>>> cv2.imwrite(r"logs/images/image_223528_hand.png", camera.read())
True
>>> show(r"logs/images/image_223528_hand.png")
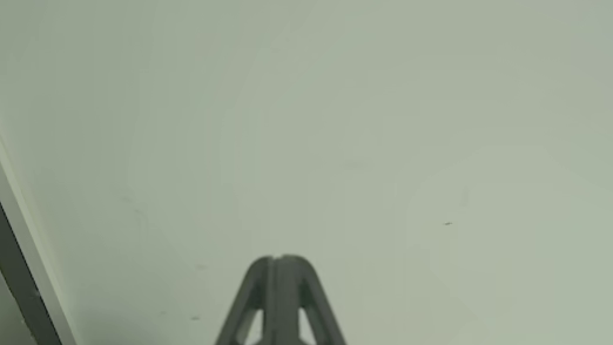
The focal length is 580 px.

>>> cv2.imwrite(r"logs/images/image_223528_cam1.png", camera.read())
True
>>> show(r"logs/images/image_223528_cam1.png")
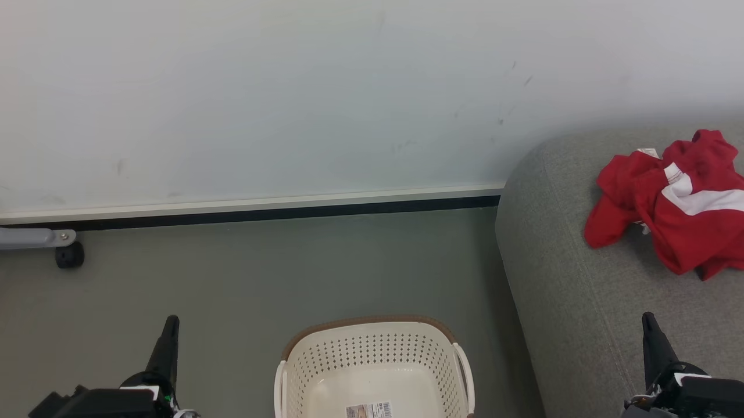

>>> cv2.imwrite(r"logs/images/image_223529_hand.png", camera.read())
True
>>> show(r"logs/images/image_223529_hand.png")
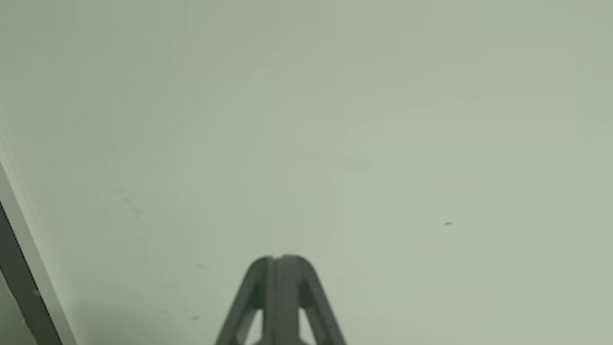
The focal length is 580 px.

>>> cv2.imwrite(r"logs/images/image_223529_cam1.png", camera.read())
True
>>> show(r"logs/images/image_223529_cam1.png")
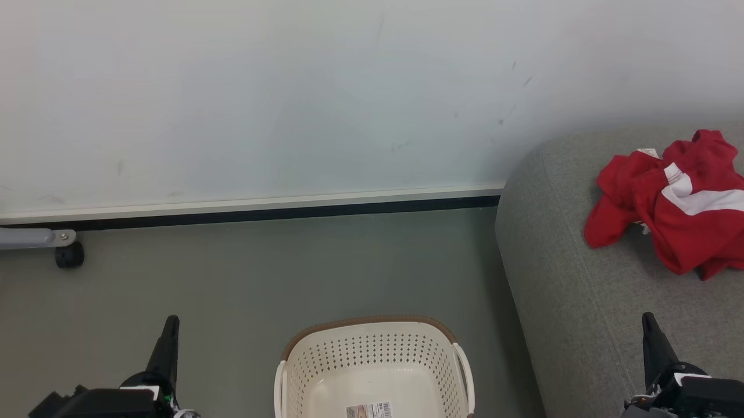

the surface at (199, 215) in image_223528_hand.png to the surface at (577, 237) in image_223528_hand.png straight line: 0.403 m
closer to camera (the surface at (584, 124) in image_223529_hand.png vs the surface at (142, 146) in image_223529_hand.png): The surface at (584, 124) in image_223529_hand.png
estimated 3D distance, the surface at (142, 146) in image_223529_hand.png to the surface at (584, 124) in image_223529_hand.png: 0.425 m
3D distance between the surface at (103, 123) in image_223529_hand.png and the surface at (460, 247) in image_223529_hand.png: 0.396 m
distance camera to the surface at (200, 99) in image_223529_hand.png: 0.565 m
